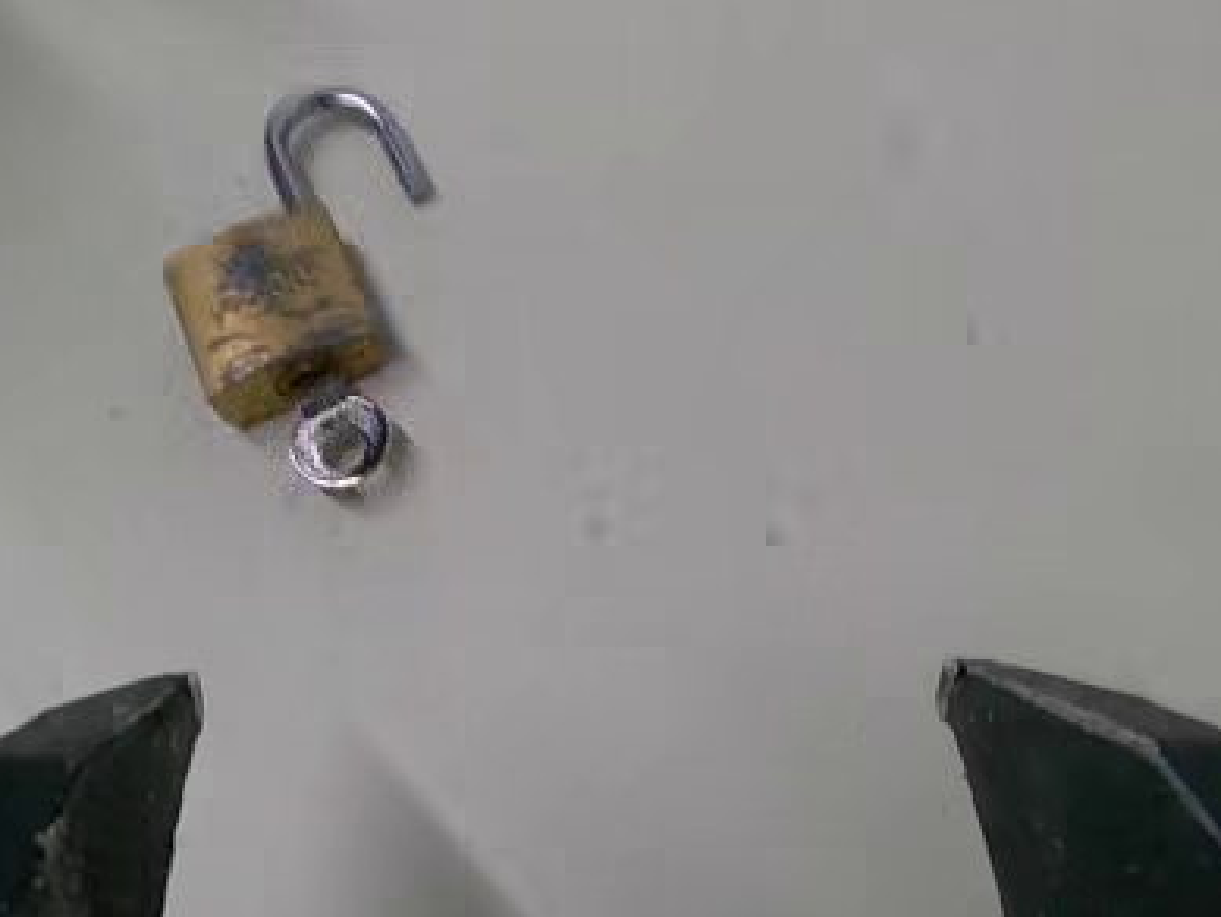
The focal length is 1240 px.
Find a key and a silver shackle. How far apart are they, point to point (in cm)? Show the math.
Key: pixel (340, 438), depth ≈ 16.0 cm
Silver shackle: pixel (334, 102), depth ≈ 17.9 cm
Difference across the image ≈ 5.2 cm
Depth difference = 17.9 - 16.0 = 1.9 cm
Total distance = √(difference across the image² + depth difference²) = √(5.2² + 1.9²) = 5.5 cm
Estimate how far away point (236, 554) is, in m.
0.157
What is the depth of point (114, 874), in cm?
8.1
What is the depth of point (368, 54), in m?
0.182
